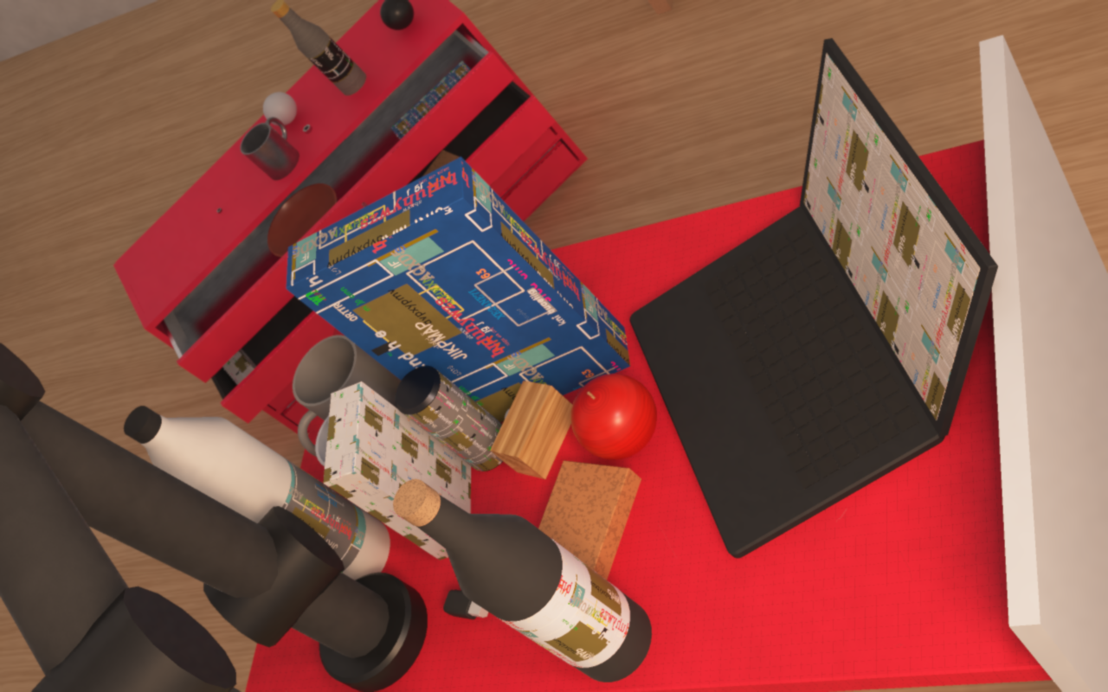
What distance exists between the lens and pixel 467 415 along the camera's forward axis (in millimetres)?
1302

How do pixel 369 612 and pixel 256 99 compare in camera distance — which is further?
pixel 256 99

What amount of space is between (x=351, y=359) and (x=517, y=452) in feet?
0.885

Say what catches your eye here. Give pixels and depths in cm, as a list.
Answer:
- box (590, 511): 123.4 cm
- bottle (258, 483): 123.9 cm

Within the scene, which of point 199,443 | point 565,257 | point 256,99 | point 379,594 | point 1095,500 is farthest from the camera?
point 256,99

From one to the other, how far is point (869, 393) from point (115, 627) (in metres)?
0.663

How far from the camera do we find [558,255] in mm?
1469

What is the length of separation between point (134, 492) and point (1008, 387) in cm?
66.3

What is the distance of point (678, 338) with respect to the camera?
1.301 meters

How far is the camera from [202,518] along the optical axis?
109.9cm

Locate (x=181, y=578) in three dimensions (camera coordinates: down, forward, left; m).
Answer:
(0.507, 2.934, 0.813)

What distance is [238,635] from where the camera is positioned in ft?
9.017

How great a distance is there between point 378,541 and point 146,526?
347 mm

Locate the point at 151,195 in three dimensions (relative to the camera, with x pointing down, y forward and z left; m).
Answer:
(-0.430, 3.852, 1.152)

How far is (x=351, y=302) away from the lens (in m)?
1.219

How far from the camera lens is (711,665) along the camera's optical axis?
1117 millimetres

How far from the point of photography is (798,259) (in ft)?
4.166

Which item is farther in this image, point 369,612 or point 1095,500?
point 369,612
